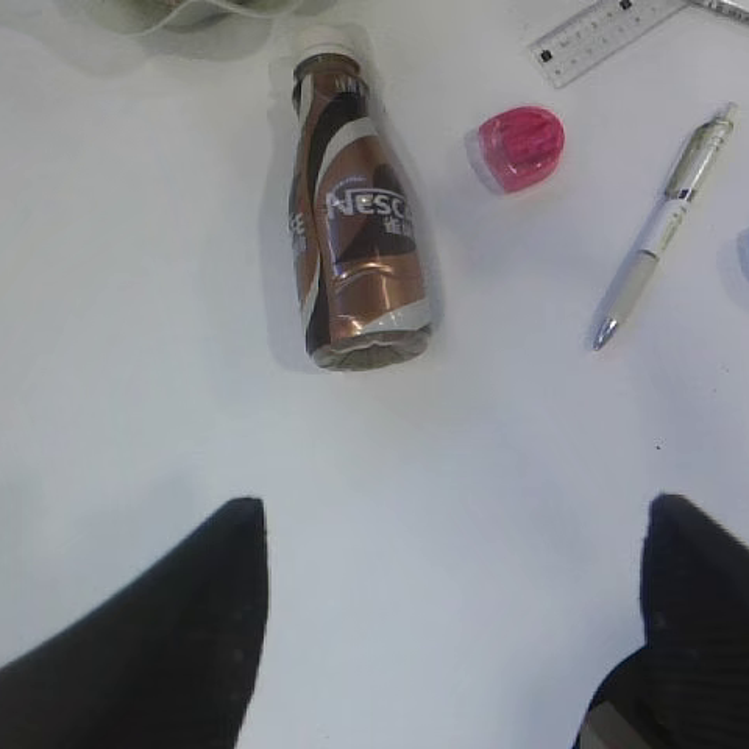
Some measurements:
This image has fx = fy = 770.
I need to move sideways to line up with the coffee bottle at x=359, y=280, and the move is four centimetres to the left.
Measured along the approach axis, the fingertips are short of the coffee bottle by twenty-two centimetres.
